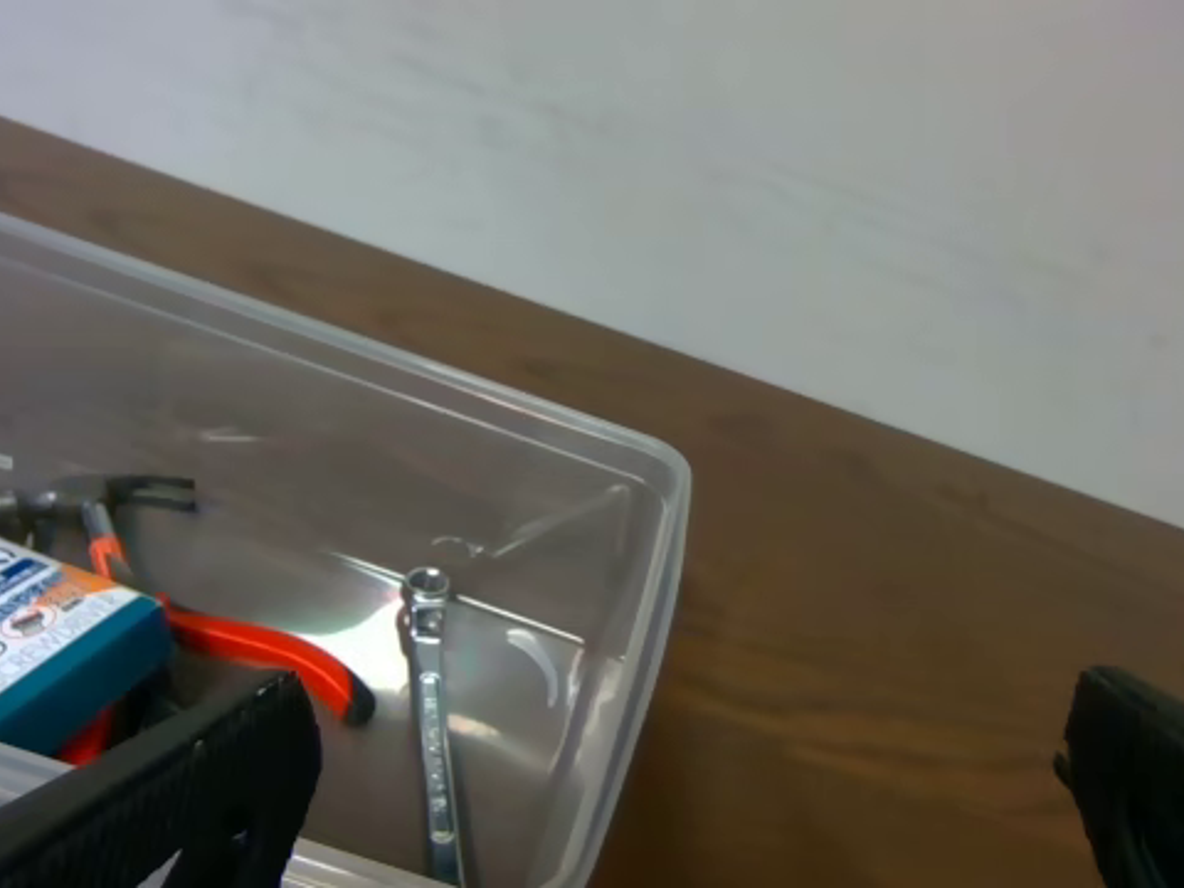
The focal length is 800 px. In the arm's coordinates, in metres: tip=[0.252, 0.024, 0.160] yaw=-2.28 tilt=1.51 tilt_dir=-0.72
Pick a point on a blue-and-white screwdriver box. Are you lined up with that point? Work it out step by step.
Blue-and-white screwdriver box: pixel (28, 642)
Where the gripper would land if lowered vertically: below the image
Offset right in the image ≈ -0.150 m
Offset up in the image ≈ 0.094 m
Image right, in the arm's axes = (cos(yaw), sin(yaw)) = (cos(-2.28), sin(-2.28)) = (-0.651, -0.759)
Image up, in the arm's axes = (-sin(yaw), cos(yaw)) = (0.759, -0.651)
Move = offset right × image right + offset up × image up = -0.150 × (-0.651, -0.759) + 0.094 × (0.759, -0.651) = (0.169, 0.053) m
Goal = tip + move = (0.252, 0.024) + (0.169, 0.053) = (0.421, 0.077) m
Length of the move = √(0.169² + 0.053²) = 0.177 m
Lined up (within 0.02 m)? 0.177 ≥ 0.02, so no
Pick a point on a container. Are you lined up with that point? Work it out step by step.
Container: pixel (378, 467)
Where the gripper would land if lowered vertically: below the image
Offset right in the image ≈ -0.094 m
Offset up in the image ≈ 0.206 m
Image right, in the arm's axes = (cos(yaw), sin(yaw)) = (cos(-2.28), sin(-2.28)) = (-0.651, -0.759)
Image up, in the arm's axes = (-sin(yaw), cos(yaw)) = (0.759, -0.651)
Move = offset right × image right + offset up × image up = -0.094 × (-0.651, -0.759) + 0.206 × (0.759, -0.651) = (0.218, -0.063) m
Goal = tip + move = (0.252, 0.024) + (0.218, -0.063) = (0.470, -0.039) m
Length of the move = √(0.218² + (-0.063)²) = 0.227 m
Lined up (within 0.02 m)? 0.227 ≥ 0.02, so no
